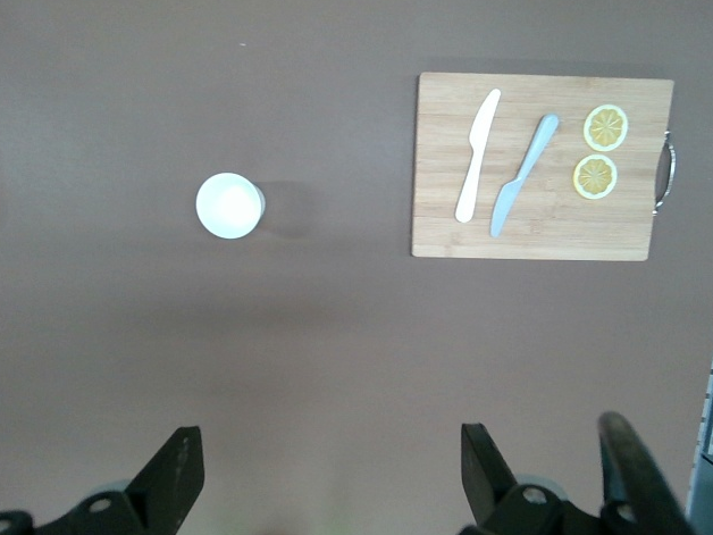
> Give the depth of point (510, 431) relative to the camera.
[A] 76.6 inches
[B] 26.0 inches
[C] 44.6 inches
[B]
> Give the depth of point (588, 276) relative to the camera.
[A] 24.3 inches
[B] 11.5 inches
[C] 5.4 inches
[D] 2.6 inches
[A]
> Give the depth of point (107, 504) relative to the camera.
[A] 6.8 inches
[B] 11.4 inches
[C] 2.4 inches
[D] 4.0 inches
[D]
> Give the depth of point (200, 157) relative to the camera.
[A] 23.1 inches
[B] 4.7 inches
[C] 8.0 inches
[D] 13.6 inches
[A]
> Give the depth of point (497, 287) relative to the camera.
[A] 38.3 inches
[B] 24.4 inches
[B]
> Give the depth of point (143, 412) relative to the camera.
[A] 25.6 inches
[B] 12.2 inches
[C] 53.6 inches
[A]
